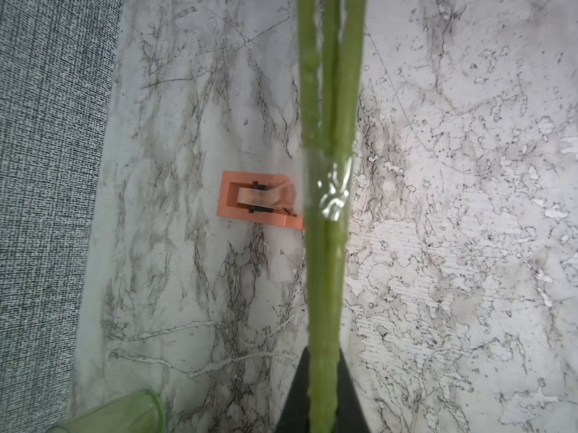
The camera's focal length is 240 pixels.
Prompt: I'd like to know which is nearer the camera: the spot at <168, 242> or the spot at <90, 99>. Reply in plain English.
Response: The spot at <168, 242> sits closer.

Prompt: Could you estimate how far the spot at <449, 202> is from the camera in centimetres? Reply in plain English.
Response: Around 20.3 centimetres.

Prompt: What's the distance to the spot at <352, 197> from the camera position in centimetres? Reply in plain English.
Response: The depth is 24.2 centimetres.

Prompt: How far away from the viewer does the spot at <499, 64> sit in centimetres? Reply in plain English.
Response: Approximately 19.6 centimetres.

